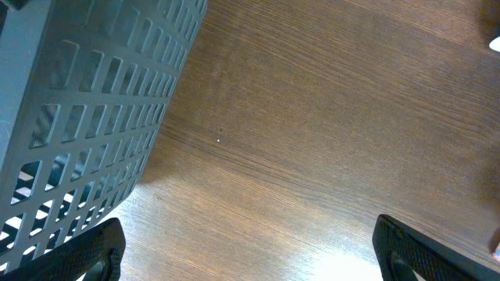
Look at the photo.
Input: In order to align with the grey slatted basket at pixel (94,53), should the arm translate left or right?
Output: Left.
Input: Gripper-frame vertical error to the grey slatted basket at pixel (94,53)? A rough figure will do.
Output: Up 5 cm.
